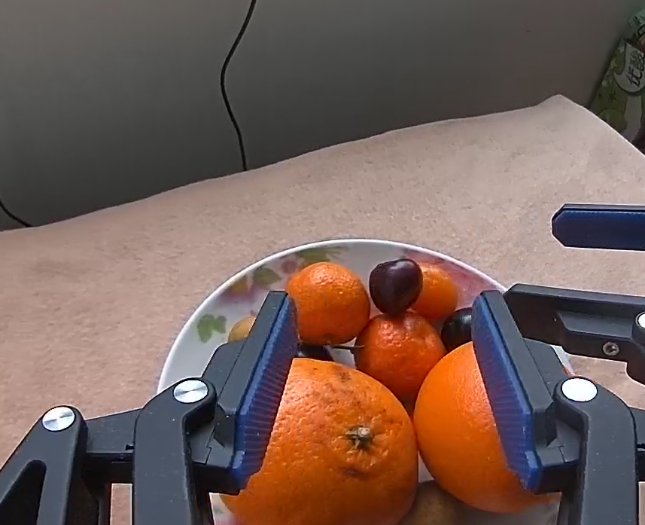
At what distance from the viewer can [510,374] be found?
8.7 centimetres

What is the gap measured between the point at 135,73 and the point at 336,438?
1.064 feet

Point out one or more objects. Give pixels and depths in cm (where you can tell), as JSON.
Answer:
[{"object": "low grey wall", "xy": [393, 6], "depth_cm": 39.9}, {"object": "green packet", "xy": [642, 66], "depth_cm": 59.9}, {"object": "black cable", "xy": [229, 56]}]

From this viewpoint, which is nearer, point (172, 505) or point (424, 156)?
point (172, 505)

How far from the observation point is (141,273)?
24.0 cm

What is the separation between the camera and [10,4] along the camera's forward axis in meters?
0.24

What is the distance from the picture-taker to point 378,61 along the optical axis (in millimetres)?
442

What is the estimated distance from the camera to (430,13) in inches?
16.74

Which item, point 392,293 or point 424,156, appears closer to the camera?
point 392,293

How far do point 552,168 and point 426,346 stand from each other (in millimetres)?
227

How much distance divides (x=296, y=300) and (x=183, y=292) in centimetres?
7.9

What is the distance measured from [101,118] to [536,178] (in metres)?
0.36

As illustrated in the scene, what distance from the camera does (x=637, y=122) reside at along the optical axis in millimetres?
650

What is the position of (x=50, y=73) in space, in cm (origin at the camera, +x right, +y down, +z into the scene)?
(-22.1, -13.5, 29.8)

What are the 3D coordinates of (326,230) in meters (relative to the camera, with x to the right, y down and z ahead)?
(0.002, -0.019, 0.273)

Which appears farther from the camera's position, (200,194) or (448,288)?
(200,194)

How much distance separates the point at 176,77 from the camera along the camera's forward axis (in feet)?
1.16

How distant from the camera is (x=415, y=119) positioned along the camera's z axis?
536 millimetres
